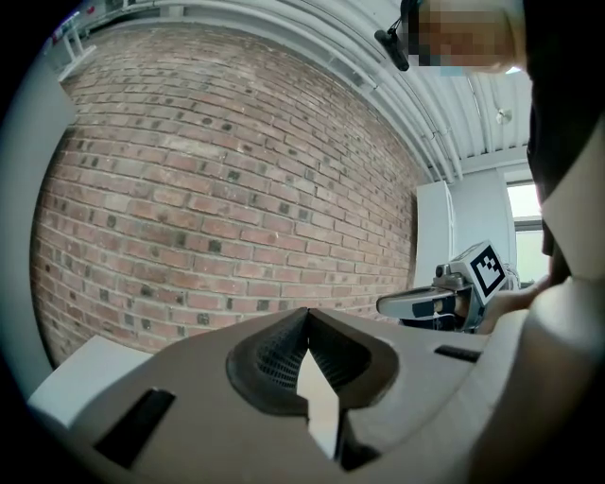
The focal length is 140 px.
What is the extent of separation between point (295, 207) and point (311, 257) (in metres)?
0.21

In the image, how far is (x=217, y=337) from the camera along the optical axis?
61 millimetres

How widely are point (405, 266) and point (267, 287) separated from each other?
1093 mm

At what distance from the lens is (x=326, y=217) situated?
60.6 centimetres

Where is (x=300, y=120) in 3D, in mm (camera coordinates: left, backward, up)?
(20, -546, 558)

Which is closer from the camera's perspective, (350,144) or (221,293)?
(221,293)

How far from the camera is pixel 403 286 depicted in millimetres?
1003

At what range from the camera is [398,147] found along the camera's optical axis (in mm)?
1084

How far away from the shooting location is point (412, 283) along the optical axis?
111.2 cm

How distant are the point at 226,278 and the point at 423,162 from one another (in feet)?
8.51

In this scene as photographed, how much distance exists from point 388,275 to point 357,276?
0.33 m

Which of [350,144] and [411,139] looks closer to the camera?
[350,144]

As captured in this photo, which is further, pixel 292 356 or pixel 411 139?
pixel 411 139

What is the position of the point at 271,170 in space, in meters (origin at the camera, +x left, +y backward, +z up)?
(0.120, -0.486, 0.258)

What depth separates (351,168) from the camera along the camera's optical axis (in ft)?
2.29

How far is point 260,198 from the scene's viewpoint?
1.533 ft

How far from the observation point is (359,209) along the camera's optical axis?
0.72 metres

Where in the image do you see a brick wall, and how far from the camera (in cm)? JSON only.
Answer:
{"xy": [218, 190], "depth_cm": 39.9}
